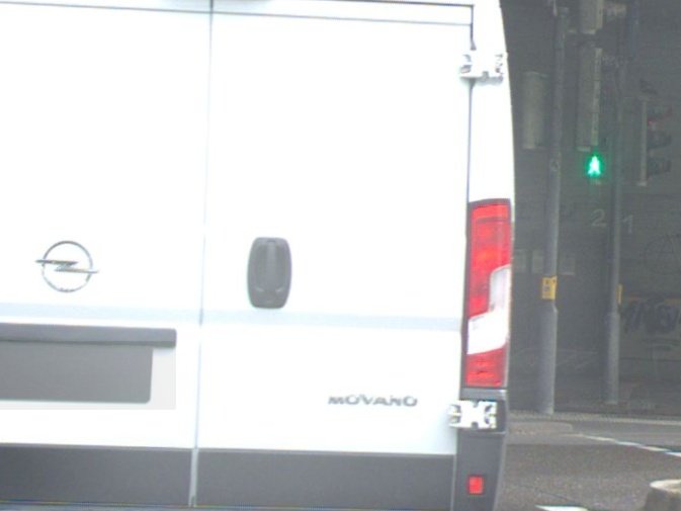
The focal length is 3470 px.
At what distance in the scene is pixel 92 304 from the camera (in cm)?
1052

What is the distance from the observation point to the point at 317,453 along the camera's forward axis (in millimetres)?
10608

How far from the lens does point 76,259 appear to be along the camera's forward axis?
10496 mm

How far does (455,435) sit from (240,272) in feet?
2.74

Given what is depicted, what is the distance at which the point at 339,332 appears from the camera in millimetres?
10622

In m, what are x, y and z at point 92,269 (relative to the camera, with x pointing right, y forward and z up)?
(-0.75, 10.50, -0.04)

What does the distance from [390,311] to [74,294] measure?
968 millimetres

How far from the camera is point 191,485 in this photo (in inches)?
416

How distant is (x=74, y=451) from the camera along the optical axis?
34.5 feet

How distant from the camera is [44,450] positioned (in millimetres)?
10507

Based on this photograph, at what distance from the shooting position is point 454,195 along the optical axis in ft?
35.1

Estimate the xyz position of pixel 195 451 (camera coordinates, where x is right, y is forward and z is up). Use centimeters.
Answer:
(-44, 1056, -59)

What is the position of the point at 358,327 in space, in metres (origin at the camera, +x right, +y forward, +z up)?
(0.06, 10.65, -0.22)

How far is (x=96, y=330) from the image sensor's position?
34.5 ft
